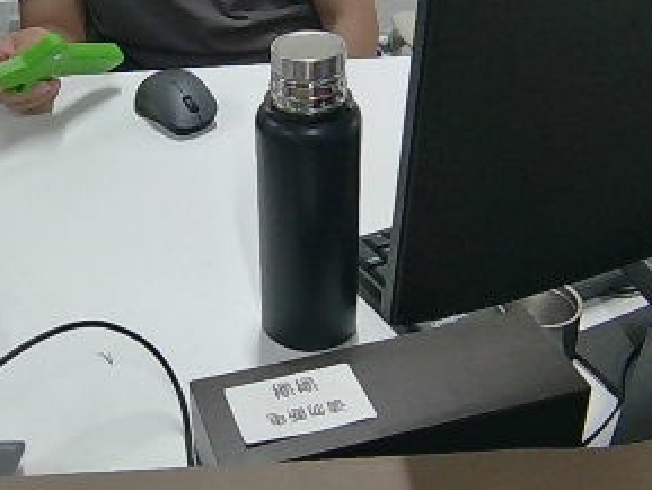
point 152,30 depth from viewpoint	1.350 m.
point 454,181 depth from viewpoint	0.524 m.
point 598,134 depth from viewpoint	0.549 m.
